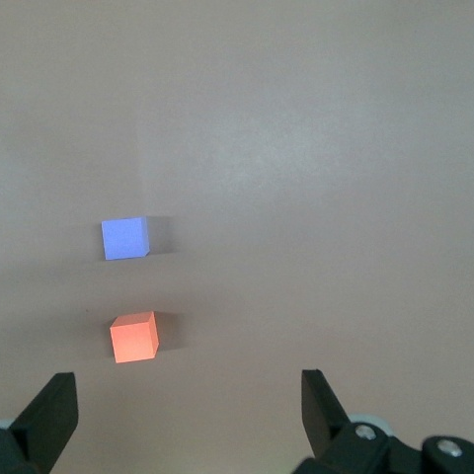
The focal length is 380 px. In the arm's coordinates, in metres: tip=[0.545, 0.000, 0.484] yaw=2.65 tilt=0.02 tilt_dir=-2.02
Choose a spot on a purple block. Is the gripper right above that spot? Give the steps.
Purple block: pixel (124, 238)
Where the gripper would land: (205, 245)
Offset right in the image: about -0.122 m
Offset up in the image: about 0.020 m
Image right, in the arm's axes = (cos(yaw), sin(yaw)) = (cos(2.65), sin(2.65)) = (-0.882, 0.472)
Image up, in the arm's axes = (-sin(yaw), cos(yaw)) = (-0.472, -0.882)
Move = offset right * image right + offset up * image up = -0.122 * (-0.882, 0.472) + 0.020 * (-0.472, -0.882) = (0.098, -0.075) m
Goal = tip + move = (0.545, 0.000) + (0.098, -0.075) = (0.643, -0.075) m
Length of the move = sqrt(0.098^2 + (-0.075)^2) = 0.123 m
Lined up (within 0.02 m)? 0.123 >= 0.02, so no
